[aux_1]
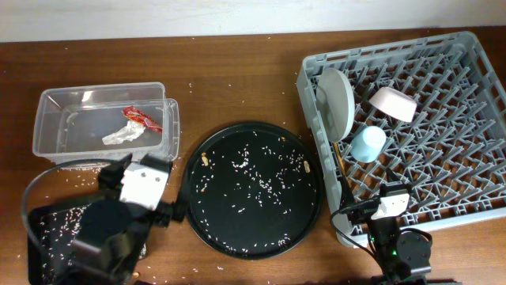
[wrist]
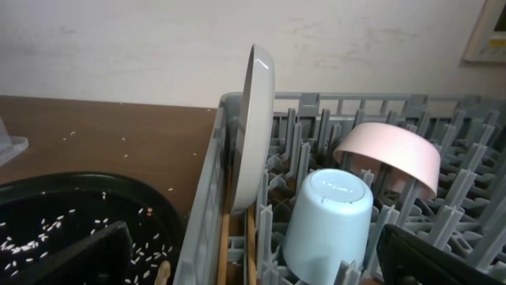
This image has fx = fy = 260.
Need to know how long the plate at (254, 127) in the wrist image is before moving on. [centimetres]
12.6
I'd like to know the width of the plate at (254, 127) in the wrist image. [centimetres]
1.9
